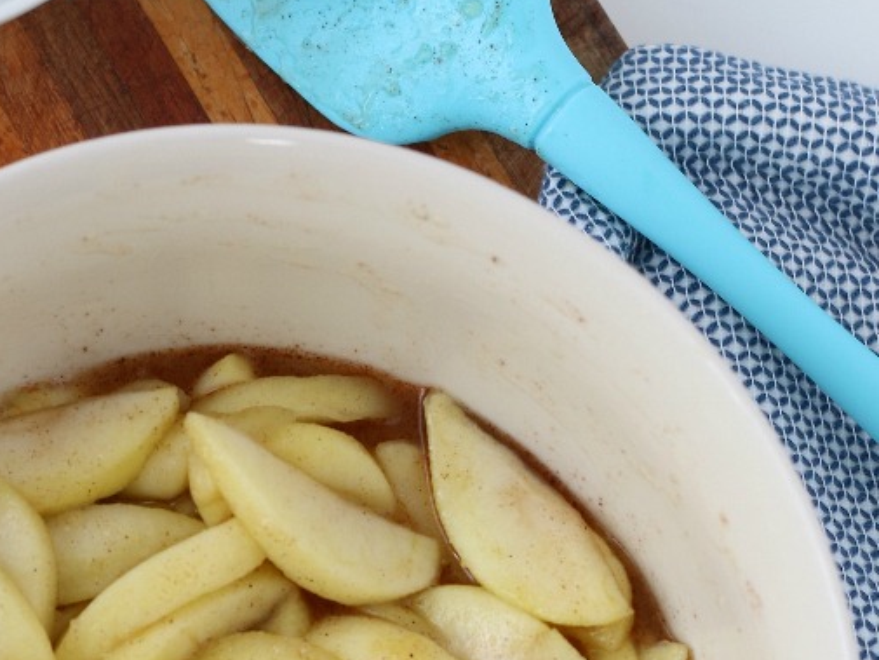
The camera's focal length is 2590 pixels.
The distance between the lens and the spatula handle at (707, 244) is 57.6 centimeters.
